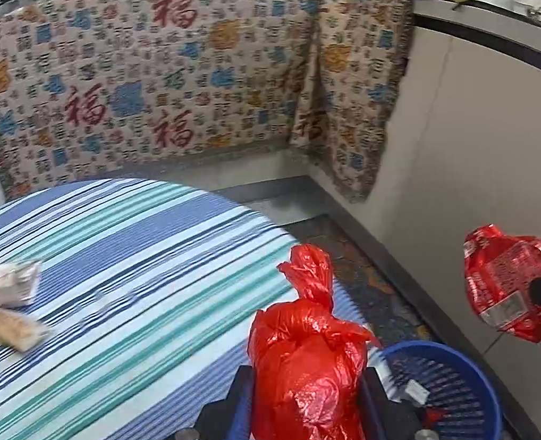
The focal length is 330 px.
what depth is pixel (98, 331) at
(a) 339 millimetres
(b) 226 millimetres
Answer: (b)
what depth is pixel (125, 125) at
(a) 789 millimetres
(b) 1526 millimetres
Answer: (a)
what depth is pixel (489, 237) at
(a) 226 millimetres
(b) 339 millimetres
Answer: (a)
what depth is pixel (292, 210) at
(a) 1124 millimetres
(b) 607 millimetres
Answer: (a)
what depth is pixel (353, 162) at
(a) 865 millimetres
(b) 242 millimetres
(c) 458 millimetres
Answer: (a)
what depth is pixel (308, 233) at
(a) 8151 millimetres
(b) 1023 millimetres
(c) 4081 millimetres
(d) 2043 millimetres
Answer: (b)
